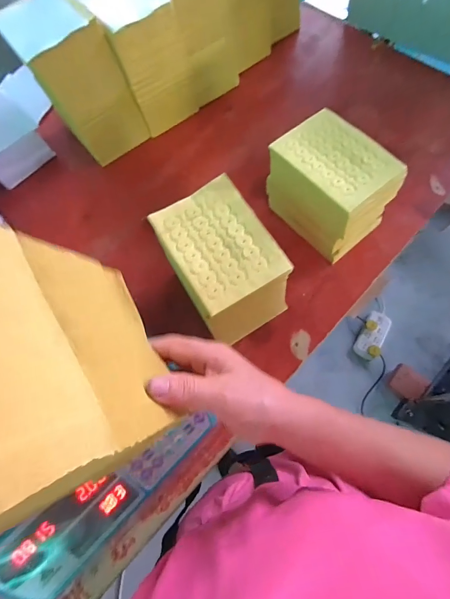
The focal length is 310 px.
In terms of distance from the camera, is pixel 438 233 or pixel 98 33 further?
pixel 438 233

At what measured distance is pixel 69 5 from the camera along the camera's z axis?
464mm

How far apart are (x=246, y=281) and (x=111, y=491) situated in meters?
0.303

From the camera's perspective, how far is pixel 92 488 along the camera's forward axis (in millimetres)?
404

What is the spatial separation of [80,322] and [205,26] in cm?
61.0

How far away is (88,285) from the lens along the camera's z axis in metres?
0.263

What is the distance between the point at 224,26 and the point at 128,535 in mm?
847

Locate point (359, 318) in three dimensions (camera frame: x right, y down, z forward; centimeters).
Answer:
(58.7, 7.7, 133.6)

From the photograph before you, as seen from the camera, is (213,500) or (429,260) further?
(429,260)

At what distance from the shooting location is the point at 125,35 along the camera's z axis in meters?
0.476

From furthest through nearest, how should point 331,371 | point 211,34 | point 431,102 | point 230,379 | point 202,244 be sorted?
1. point 331,371
2. point 431,102
3. point 211,34
4. point 202,244
5. point 230,379

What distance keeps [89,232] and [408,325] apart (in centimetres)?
128.6

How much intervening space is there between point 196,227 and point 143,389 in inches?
8.75

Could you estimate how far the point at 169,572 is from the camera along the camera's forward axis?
0.268 metres

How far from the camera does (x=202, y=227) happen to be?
1.303ft

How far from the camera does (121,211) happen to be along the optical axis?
0.606 metres

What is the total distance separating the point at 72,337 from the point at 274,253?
0.242 metres

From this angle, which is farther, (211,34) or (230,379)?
(211,34)

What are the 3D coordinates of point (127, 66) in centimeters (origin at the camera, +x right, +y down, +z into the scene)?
(-16.4, -39.6, 51.1)

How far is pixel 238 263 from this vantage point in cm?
37.7

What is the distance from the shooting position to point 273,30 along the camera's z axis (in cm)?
64.0

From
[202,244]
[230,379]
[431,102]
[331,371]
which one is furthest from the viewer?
[331,371]

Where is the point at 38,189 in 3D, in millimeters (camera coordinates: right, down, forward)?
(-370, -222, 632)
